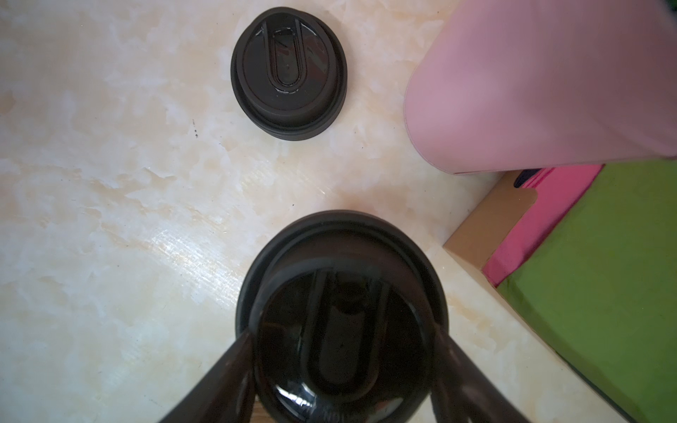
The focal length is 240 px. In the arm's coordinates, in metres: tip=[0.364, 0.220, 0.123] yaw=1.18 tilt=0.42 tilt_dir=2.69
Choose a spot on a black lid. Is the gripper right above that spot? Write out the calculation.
Black lid: pixel (287, 63)
Where the gripper would land: (341, 338)
Offset right in the image ≈ -0.037 m
Offset up in the image ≈ 0.139 m
Image right, in the arm's axes = (cos(yaw), sin(yaw)) = (cos(1.18), sin(1.18)) = (0.381, 0.925)
Image up, in the arm's axes = (-sin(yaw), cos(yaw)) = (-0.925, 0.381)
Move = offset right · image right + offset up · image up = -0.037 · (0.381, 0.925) + 0.139 · (-0.925, 0.381) = (-0.143, 0.019) m
New position = tip + move = (0.364, 0.220) + (-0.143, 0.019) = (0.221, 0.239) m
Length of the move = √((-0.143)² + 0.019²) = 0.144 m
Lined up (within 0.02 m)? 0.144 ≥ 0.02, so no
